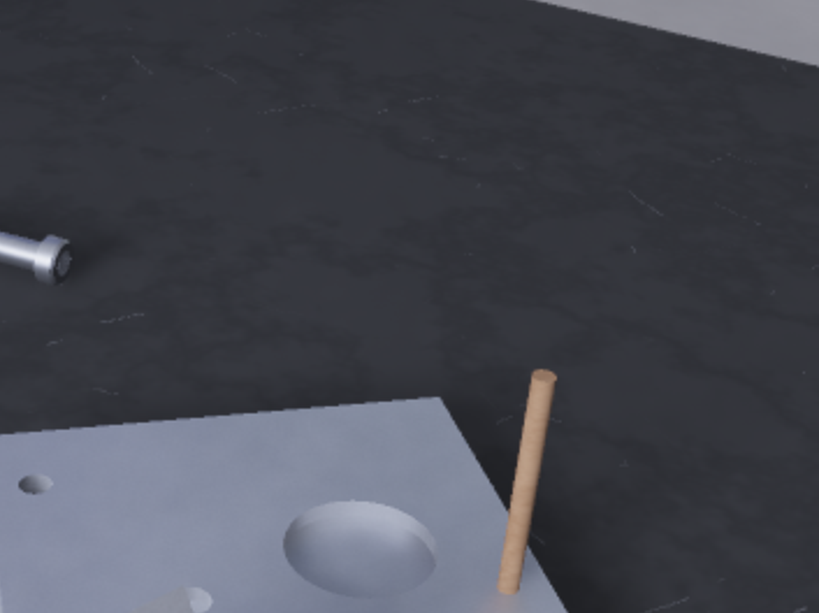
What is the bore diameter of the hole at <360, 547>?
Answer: 3.8 cm
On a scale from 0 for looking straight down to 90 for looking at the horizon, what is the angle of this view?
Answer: 61 degrees
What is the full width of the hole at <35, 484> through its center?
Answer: 0.8 cm
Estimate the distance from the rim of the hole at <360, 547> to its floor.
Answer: 0.4 cm
